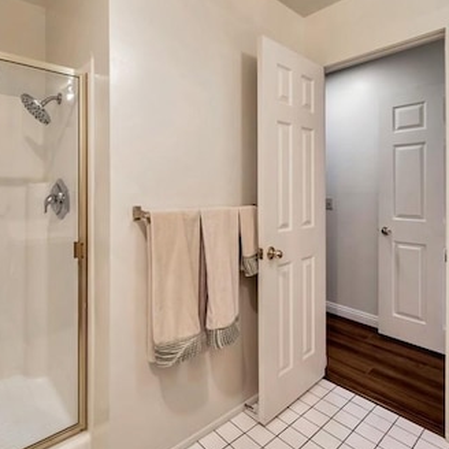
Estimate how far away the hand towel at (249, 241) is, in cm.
164.6
